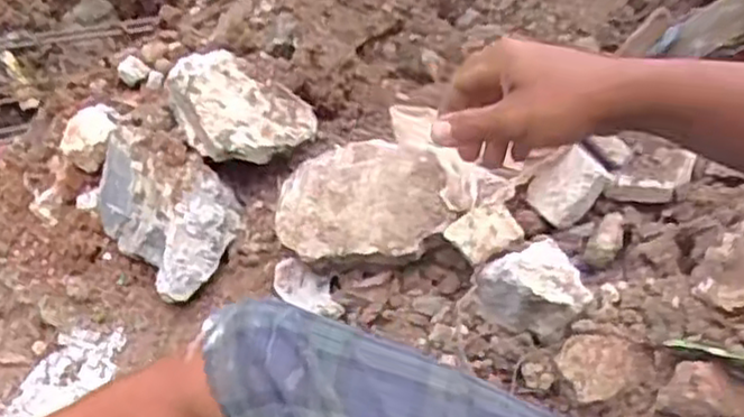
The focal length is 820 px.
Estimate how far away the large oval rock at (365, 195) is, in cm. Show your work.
Endpoints: (275, 215), (454, 215)
Actual span ≈ 21.1 cm
Apparent span = 454 - 275 = 179 px
Depth = focal length * actual span / apparent span = 820 * 21.1 / 179 = 96.7 cm
